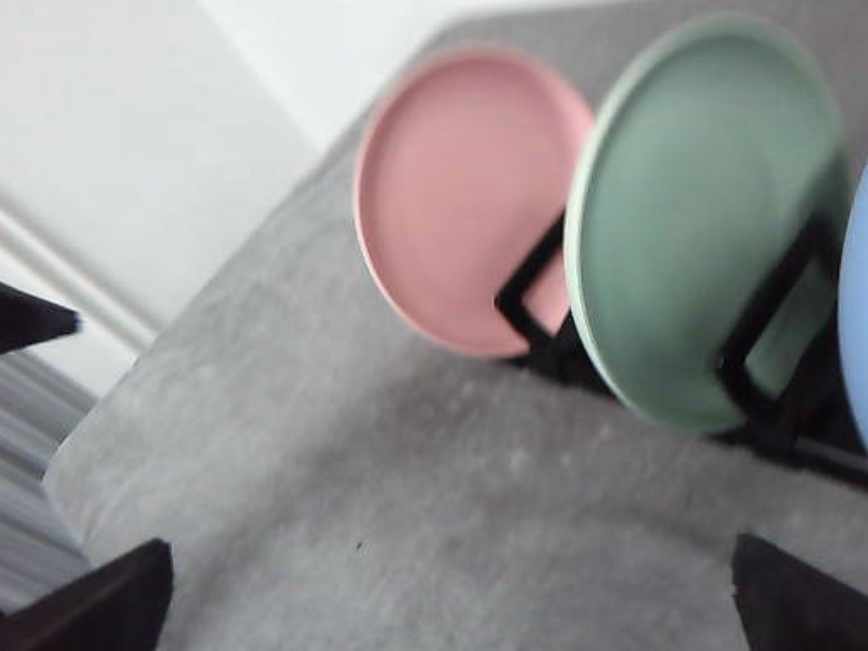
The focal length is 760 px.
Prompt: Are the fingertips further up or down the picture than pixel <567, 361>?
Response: down

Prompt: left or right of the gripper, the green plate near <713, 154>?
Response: right

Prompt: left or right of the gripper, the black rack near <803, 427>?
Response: right

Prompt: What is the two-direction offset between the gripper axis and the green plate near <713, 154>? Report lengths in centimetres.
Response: right 13.1 centimetres; up 3.9 centimetres

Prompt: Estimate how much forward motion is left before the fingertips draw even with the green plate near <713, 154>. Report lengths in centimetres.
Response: roughly 29.4 centimetres

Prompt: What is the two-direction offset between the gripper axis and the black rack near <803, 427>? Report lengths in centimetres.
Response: right 18.1 centimetres; down 9.4 centimetres

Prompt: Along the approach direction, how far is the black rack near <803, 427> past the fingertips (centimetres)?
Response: roughly 25.3 centimetres

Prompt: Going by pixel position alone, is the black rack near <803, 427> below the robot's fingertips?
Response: no

